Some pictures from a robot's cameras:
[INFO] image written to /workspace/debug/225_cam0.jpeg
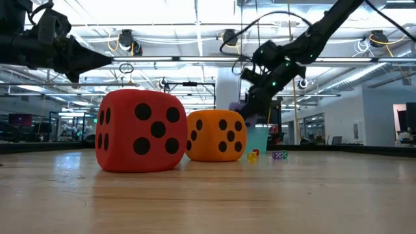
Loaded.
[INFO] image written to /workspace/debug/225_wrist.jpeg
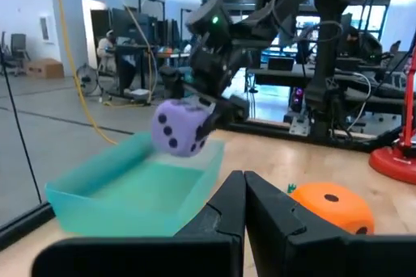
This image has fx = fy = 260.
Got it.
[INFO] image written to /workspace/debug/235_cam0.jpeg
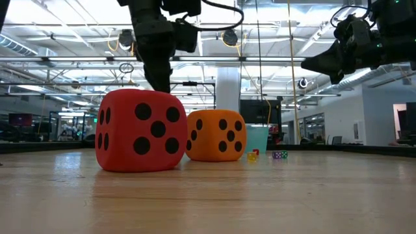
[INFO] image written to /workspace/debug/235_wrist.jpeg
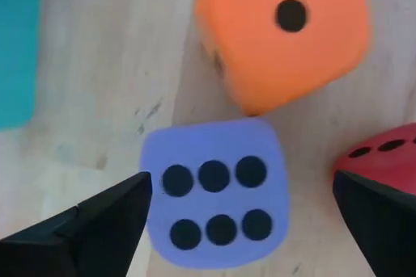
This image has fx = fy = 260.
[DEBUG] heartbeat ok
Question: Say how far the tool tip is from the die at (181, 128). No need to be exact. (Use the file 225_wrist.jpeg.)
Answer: 33 cm

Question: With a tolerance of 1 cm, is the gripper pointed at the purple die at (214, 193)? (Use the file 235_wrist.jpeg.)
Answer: no

